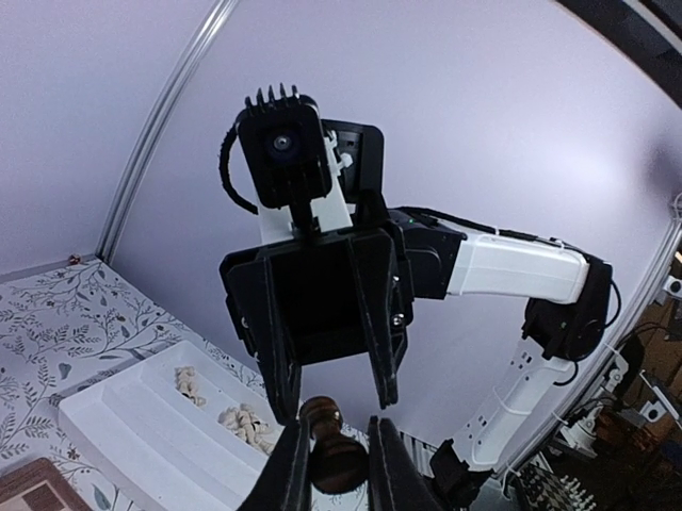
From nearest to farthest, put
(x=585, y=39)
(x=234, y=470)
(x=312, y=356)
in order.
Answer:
(x=312, y=356) < (x=234, y=470) < (x=585, y=39)

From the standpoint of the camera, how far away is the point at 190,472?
0.350 meters

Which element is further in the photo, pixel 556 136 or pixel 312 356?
pixel 556 136

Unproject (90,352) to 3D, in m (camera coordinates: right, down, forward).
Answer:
(-0.354, 0.147, 0.423)

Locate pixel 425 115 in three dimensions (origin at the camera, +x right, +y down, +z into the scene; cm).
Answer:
(15.3, -23.4, 58.9)

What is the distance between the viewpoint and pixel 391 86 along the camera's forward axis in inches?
23.22

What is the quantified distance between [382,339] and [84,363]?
1.528ft

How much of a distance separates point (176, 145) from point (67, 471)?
1.951ft

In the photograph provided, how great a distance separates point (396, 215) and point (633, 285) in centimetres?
62.7

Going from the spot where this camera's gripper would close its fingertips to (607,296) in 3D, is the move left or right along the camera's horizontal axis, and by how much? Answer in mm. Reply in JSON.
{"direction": "right", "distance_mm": 306}

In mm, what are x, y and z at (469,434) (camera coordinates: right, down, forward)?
(181, 255, 435)

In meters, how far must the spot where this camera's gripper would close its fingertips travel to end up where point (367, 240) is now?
0.097

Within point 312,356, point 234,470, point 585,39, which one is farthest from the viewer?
point 585,39

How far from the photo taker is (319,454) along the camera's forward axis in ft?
0.241

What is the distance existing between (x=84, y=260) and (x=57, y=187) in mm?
197

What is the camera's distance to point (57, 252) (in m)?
0.551

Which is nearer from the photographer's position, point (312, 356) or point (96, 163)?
point (312, 356)

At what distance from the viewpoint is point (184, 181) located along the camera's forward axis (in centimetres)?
66.2

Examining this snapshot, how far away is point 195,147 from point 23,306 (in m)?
0.425

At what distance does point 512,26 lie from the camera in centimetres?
54.1

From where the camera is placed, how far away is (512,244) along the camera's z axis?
300mm

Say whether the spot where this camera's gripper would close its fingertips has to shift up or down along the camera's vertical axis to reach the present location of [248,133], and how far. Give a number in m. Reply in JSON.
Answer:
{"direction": "up", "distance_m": 0.102}

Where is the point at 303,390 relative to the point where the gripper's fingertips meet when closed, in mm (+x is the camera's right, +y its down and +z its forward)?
(-69, 224, 585)

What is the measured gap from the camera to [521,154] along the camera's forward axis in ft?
1.889

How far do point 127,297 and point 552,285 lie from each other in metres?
0.668

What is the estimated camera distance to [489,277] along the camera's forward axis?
299mm

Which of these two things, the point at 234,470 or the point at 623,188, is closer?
the point at 234,470
